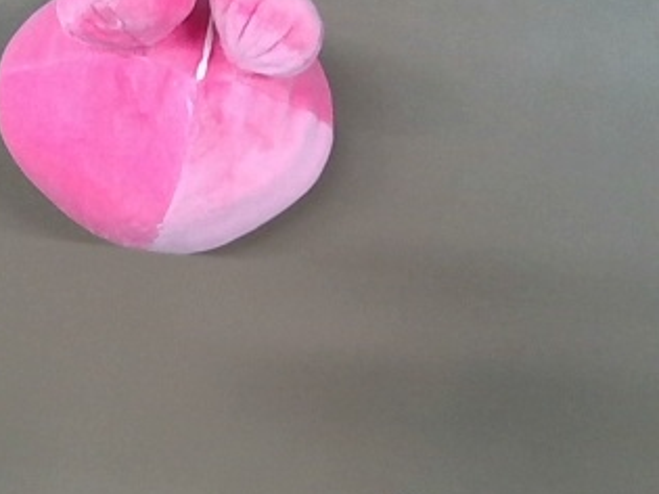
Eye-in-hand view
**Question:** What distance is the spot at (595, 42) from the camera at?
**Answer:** 54.2 centimeters

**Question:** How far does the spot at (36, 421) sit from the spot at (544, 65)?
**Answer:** 41.4 centimeters

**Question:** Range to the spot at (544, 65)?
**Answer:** 54.0 centimeters

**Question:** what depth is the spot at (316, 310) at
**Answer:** 55.5 centimeters

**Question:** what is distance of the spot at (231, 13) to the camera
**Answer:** 33.6 centimeters

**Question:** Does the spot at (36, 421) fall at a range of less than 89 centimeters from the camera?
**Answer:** Yep

